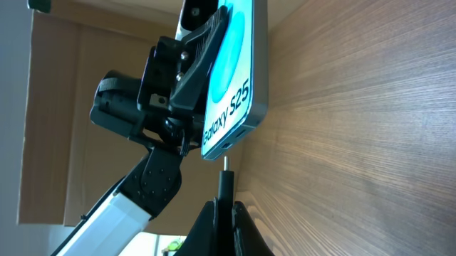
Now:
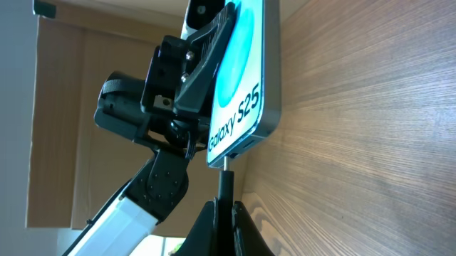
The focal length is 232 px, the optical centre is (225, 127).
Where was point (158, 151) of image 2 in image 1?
[152, 148]
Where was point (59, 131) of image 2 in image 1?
[53, 127]
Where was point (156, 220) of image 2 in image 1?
[149, 216]
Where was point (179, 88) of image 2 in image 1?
[175, 87]
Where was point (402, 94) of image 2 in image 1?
[392, 97]
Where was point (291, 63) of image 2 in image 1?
[287, 64]
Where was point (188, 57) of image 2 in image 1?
[183, 57]
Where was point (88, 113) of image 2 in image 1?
[83, 109]
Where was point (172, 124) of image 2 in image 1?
[166, 122]
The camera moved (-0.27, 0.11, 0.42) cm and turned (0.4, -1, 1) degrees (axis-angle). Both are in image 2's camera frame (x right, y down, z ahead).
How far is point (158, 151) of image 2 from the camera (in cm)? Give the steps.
Same point in image 1: (152, 148)
Lens distortion: small
Corrected for the turn = (152, 148) rotated by (-0.4, 1, -1) degrees = (157, 151)
Shift in x = 157 - 158 = -1 px, too small to triangulate
Depth ≈ 26.0 cm
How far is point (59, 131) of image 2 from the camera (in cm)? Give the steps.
Same point in image 1: (53, 127)
Lens distortion: small
Corrected for the turn = (53, 127) rotated by (-0.4, 1, -1) degrees = (59, 132)
Shift in y = 132 - 131 = 1 px, too small to triangulate
Depth ≈ 79.4 cm
